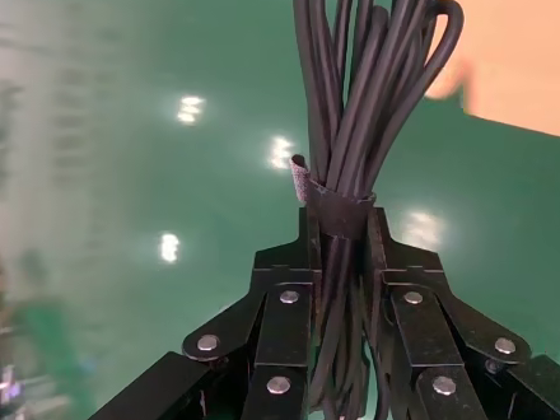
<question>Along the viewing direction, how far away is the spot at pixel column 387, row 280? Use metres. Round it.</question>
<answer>0.12 meters</answer>
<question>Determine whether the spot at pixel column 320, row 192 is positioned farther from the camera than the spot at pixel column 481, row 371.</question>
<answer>yes</answer>
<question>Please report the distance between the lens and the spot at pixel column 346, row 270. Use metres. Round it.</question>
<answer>0.15 meters</answer>
